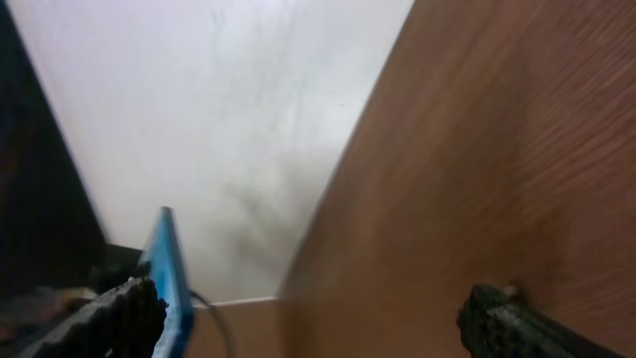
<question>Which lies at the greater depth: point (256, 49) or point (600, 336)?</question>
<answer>Point (256, 49)</answer>
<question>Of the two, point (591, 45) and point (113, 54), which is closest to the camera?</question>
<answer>Point (591, 45)</answer>
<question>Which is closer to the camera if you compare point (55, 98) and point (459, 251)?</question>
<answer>Point (459, 251)</answer>
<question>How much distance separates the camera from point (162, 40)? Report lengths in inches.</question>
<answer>13 inches</answer>
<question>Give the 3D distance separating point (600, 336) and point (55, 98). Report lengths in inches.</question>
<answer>20 inches</answer>
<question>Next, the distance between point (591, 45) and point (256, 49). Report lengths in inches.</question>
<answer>11 inches</answer>
